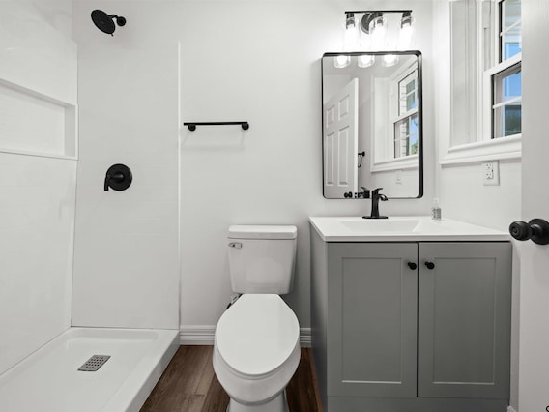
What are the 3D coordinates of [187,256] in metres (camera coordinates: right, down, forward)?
(-0.54, 0.32, 2.06)

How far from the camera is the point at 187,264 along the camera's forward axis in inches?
81.4

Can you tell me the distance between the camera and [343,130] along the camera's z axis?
6.42ft

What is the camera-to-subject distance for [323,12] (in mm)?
2007

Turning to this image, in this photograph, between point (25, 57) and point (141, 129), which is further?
point (141, 129)

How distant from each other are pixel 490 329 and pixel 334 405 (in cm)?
70

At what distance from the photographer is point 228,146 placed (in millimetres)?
2040

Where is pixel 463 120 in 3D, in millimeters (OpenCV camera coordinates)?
(1002, -454, 1782)

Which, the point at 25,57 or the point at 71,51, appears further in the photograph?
the point at 71,51

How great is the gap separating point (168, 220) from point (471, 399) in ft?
5.75

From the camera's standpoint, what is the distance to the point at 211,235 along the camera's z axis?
2058 millimetres

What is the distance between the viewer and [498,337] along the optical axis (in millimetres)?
1359

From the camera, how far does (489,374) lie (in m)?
1.37

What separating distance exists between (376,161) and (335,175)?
246 millimetres

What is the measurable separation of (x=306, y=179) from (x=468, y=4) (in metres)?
1.26

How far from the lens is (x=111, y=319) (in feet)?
6.72

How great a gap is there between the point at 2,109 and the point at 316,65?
1.66 metres

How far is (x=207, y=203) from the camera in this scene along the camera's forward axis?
205 centimetres

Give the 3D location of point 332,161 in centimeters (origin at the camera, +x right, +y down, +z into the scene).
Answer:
(34, -26, 200)

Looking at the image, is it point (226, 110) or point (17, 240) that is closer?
point (17, 240)

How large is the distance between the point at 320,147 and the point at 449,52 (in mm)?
846
